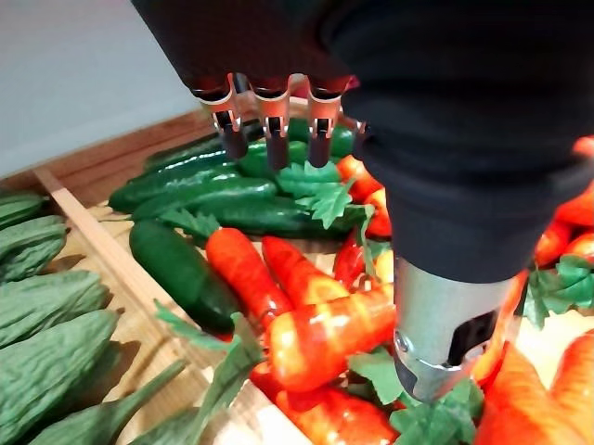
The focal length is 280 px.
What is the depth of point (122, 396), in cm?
20.8
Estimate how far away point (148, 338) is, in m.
0.242
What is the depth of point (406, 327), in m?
0.083
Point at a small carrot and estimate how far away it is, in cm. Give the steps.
Location: (349, 264)
Opposite edges: (338, 252), (364, 268)
Size in pixels = sqrt((364 - 338)**2 + (268 - 252)**2) = 31 px
True size ~ 3.0 cm
Depth = focal length * true size / size in pixels = 280 * 3.0 / 31 = 27.1 cm
